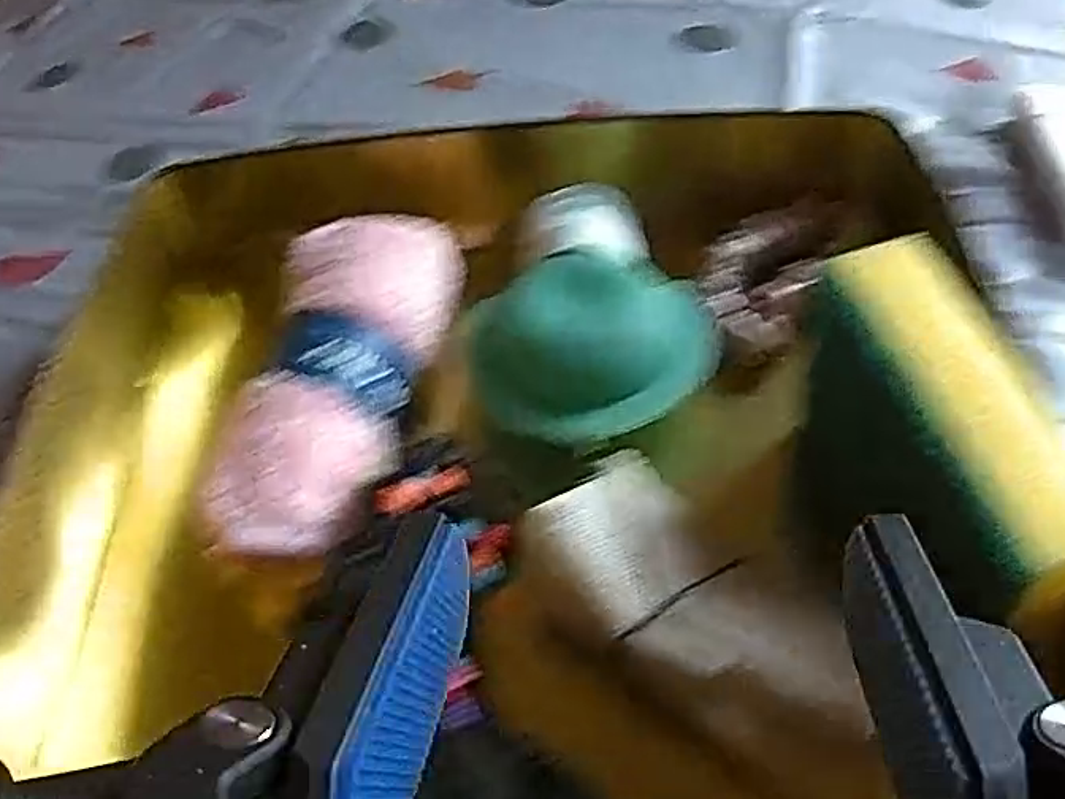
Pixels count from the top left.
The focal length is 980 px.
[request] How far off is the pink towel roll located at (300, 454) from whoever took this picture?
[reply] 0.247 m
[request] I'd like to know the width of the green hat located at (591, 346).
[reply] 0.072 m
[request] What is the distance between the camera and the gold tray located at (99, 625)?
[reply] 0.241 m
